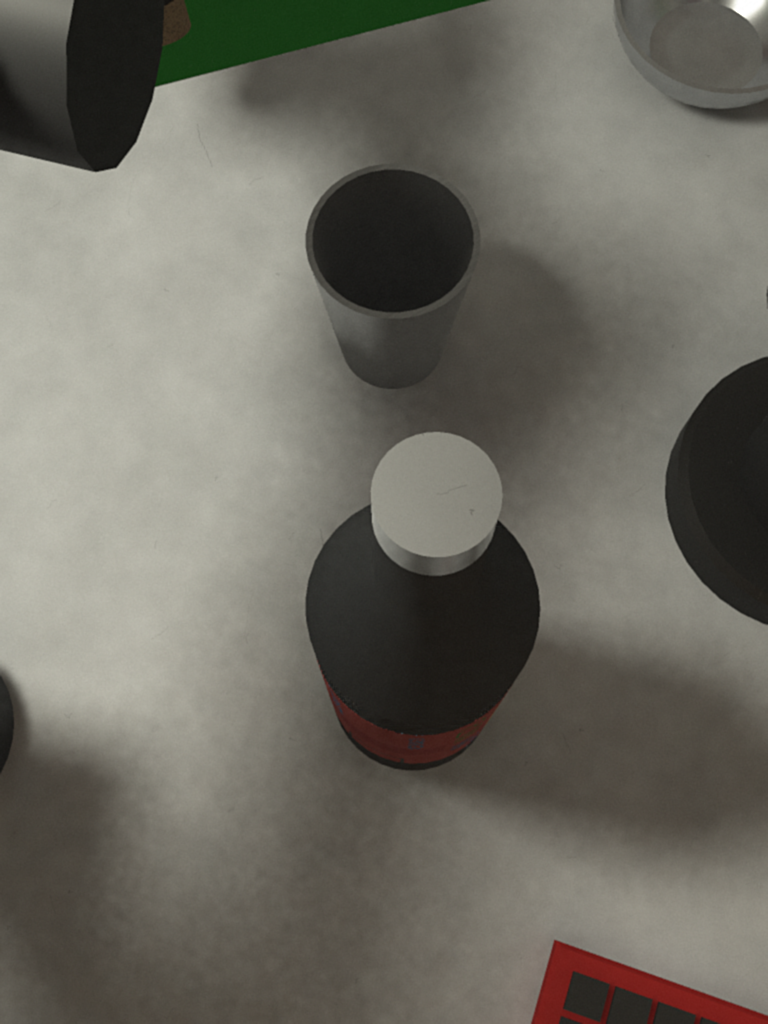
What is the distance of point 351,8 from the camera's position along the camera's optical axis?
158.7 centimetres

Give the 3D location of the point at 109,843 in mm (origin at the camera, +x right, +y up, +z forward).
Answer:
(-126, -152, 529)

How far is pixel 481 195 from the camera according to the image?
62.9 centimetres

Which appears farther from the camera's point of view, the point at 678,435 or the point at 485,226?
the point at 485,226

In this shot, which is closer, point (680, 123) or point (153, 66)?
point (153, 66)

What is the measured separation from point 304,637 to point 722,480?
0.21 m

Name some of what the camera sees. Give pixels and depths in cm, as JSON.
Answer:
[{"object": "bottle", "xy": [422, 605], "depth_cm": 30.4}]

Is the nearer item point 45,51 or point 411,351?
point 45,51

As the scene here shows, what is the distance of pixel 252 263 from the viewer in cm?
61.7

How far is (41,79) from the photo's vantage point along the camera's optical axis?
0.951ft

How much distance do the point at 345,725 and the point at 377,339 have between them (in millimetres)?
173

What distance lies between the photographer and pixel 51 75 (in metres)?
0.29

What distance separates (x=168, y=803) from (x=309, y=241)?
265mm

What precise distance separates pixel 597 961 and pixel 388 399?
28.5 centimetres

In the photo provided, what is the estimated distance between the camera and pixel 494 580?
0.33 metres

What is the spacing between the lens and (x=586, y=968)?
49.9cm

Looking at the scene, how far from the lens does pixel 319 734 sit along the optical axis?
0.54 m

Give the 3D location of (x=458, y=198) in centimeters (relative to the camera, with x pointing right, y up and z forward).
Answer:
(3.3, 13.9, 51.1)
